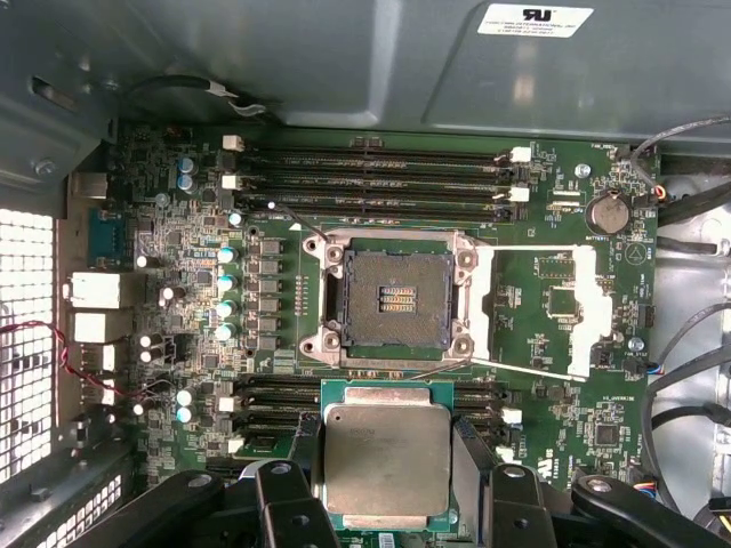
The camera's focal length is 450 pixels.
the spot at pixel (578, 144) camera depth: 25 cm
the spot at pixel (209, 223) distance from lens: 25 cm
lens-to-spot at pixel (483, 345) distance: 24 cm
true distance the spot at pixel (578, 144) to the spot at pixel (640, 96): 6 cm
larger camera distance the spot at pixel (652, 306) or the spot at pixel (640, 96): The spot at pixel (652, 306)
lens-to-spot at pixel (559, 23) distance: 14 cm
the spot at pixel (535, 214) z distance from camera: 25 cm
